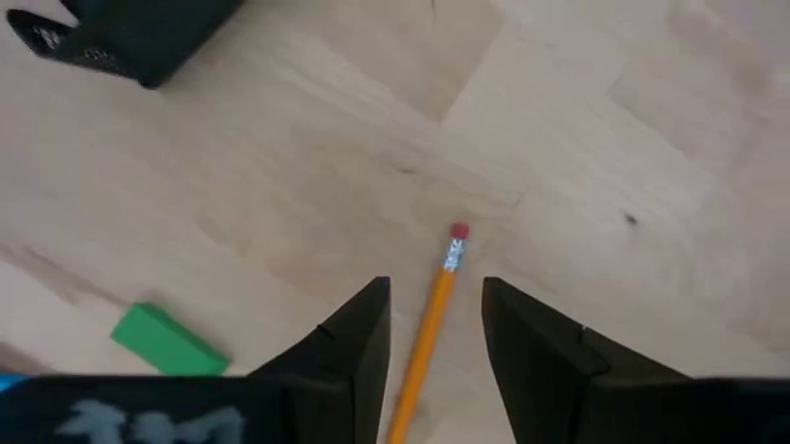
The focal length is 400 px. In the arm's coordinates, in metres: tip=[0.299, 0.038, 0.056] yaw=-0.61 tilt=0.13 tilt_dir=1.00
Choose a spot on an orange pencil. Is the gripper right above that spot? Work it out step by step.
Orange pencil: at (459, 233)
Going straight down, the gripper lands at: (422, 231)
Offset right in the image ≈ 0.016 m
Offset up in the image ≈ 0.000 m
Image right, in the arm's axes = (cos(yaw), sin(yaw)) = (cos(-0.61), sin(-0.61)) = (0.820, -0.573)
Image up, in the arm's axes = (-sin(yaw), cos(yaw)) = (0.573, 0.820)
Move = offset right * image right + offset up * image up = 0.016 * (0.820, -0.573) + 0.000 * (0.573, 0.820) = (0.013, -0.009) m
New position = tip + move = (0.299, 0.038) + (0.013, -0.009) = (0.312, 0.029) m
Length of the move = sqrt(0.013^2 + (-0.009)^2) = 0.016 m
Lined up (within 0.02 m)? 0.016 < 0.02, so yes
